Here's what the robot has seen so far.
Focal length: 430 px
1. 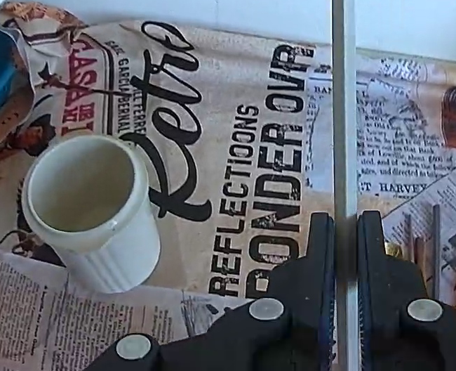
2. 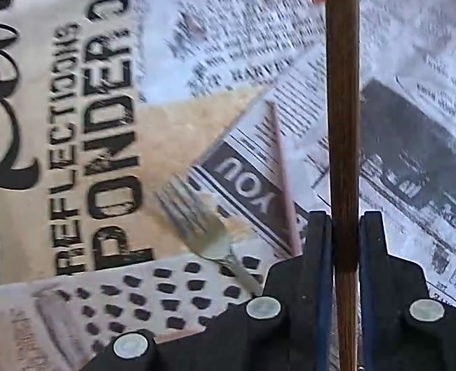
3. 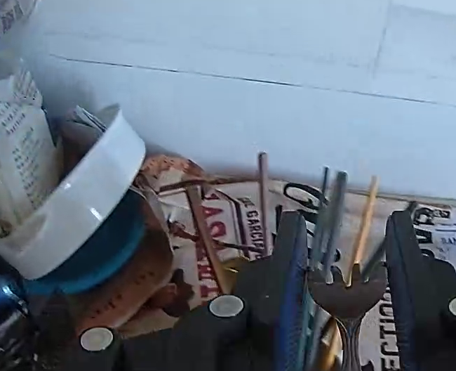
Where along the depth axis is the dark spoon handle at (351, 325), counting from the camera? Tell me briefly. Maybe 4.6 inches.
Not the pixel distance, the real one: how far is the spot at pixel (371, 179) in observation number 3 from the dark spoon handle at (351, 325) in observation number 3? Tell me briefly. That's roughly 14.6 inches.
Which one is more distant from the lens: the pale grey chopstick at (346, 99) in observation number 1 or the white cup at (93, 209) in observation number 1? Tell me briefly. Probably the white cup.
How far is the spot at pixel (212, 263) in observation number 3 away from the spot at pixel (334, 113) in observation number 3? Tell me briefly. 7.9 inches
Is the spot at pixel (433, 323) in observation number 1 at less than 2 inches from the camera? no
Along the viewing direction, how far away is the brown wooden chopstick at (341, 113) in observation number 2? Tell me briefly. 3.5 inches, roughly.
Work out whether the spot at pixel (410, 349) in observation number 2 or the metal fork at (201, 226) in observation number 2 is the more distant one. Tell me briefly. The metal fork at (201, 226) in observation number 2, by depth.
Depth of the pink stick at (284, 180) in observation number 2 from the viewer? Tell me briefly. It's about 10.9 inches away.
